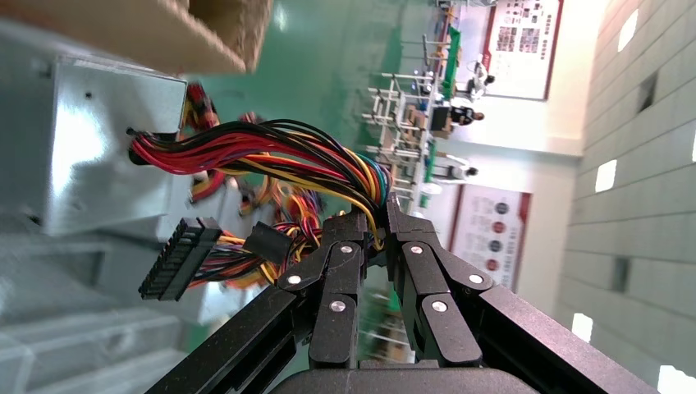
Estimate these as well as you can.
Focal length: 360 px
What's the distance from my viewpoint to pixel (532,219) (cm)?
Approximately 844.8 centimetres
